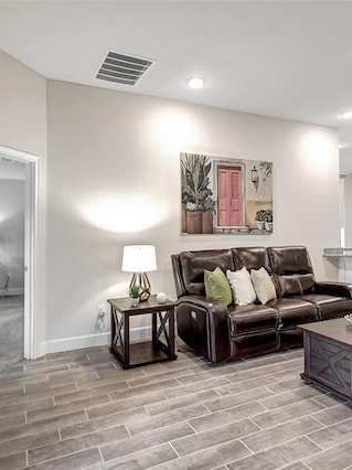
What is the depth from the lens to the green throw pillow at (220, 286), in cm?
349.0
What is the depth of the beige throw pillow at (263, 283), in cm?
374.2
